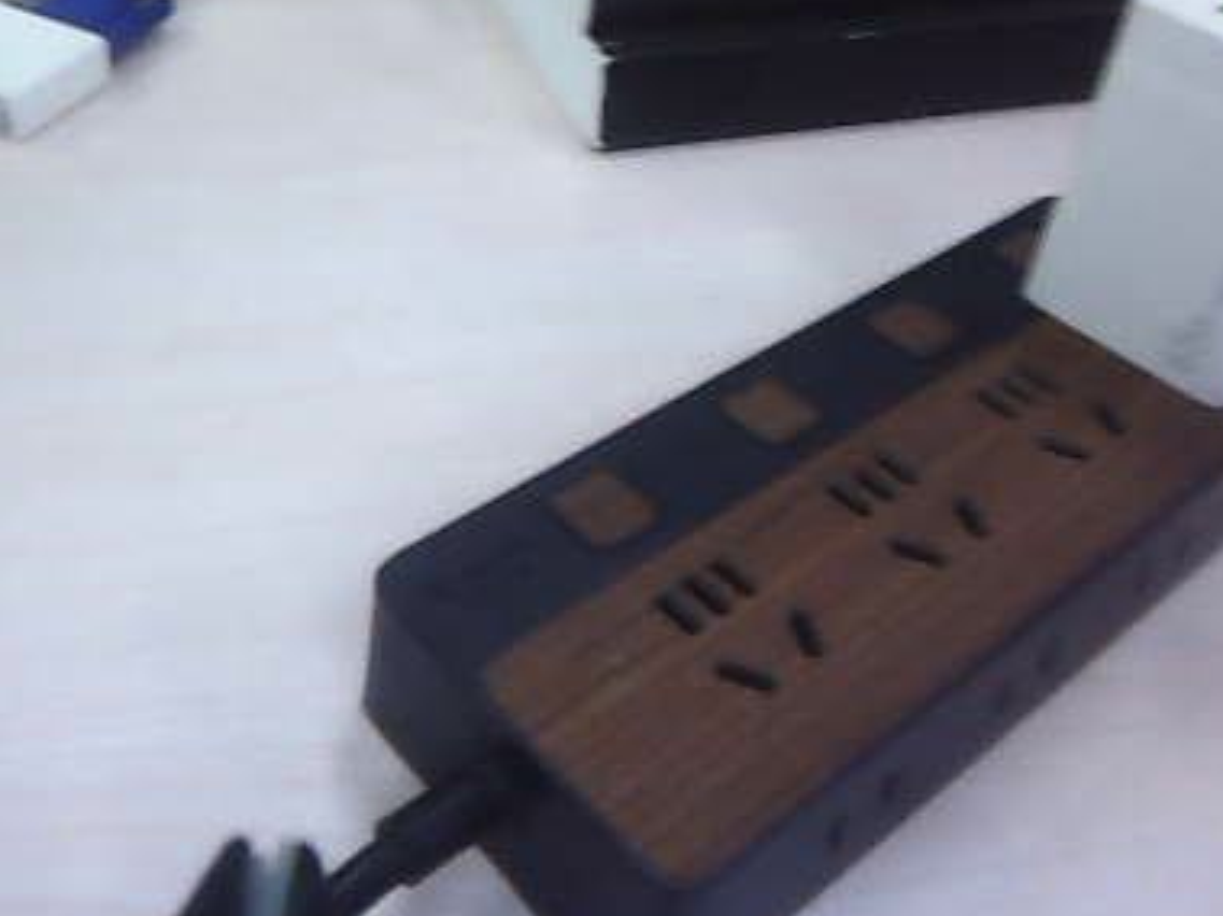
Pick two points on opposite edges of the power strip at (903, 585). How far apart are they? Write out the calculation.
Physical span ≈ 7.4 cm
Edge pixels: (723, 374), (1016, 717)
Span in pixels = sqrt((1016 - 723)^2 + (717 - 374)^2) = 451 px
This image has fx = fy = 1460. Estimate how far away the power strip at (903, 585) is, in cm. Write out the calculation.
Distance from the camera = focal length * physical span / span in pixels = 1460 * 7.4 / 451 = 24.0 cm
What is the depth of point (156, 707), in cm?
24.6
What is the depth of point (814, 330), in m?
0.282
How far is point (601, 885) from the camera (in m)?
0.201
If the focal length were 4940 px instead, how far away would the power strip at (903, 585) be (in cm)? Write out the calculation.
Distance from the camera = focal length * physical span / span in pixels = 4940 * 7.4 / 451 = 81.1 cm
